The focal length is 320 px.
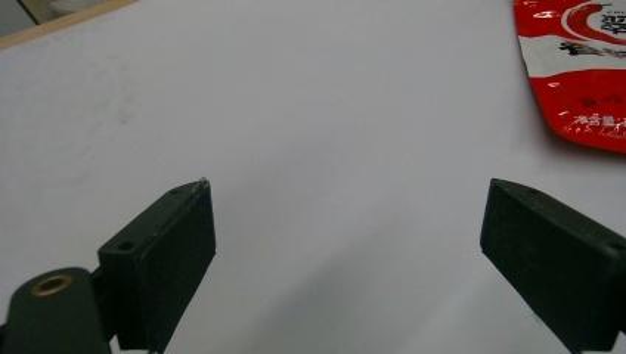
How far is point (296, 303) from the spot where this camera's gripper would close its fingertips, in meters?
0.060

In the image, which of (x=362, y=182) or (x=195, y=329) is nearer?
(x=195, y=329)

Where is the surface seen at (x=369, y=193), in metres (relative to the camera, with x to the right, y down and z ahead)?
(0.031, 0.009, 0.174)

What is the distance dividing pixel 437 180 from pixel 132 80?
0.243 metres

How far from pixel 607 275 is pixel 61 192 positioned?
24.7cm

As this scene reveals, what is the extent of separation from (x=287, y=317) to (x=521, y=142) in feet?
0.538

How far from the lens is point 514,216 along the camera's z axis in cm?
8.3

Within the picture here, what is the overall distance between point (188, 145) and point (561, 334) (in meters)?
0.201

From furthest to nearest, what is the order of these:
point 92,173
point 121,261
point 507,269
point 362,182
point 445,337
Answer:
1. point 92,173
2. point 362,182
3. point 445,337
4. point 507,269
5. point 121,261

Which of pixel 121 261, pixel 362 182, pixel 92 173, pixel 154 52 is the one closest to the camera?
pixel 121 261

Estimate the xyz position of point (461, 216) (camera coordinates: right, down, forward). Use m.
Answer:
(0.075, 0.020, 0.162)

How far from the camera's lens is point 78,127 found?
8.94 inches

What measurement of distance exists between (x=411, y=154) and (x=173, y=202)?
5.64 inches

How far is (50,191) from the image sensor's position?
0.194 metres

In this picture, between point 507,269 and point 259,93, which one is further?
point 259,93

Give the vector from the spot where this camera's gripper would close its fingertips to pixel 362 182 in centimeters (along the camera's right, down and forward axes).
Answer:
(1.8, -0.5, 6.6)

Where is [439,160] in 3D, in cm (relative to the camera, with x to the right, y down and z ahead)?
(7.2, -1.0, 18.4)

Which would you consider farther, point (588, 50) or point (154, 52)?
point (154, 52)

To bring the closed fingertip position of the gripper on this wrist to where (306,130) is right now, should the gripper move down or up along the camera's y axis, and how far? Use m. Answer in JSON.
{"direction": "up", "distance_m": 0.037}

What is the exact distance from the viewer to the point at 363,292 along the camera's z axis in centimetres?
14.3

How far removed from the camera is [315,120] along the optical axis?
0.696 ft

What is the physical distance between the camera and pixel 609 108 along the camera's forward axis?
6.88 inches

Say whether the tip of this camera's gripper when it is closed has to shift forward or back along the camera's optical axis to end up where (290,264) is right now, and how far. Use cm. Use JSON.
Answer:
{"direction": "forward", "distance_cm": 4.0}

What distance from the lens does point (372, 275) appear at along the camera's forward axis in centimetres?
14.7

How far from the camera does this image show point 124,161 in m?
0.203

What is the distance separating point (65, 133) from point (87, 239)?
10.0cm

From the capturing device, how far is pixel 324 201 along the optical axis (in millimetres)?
174
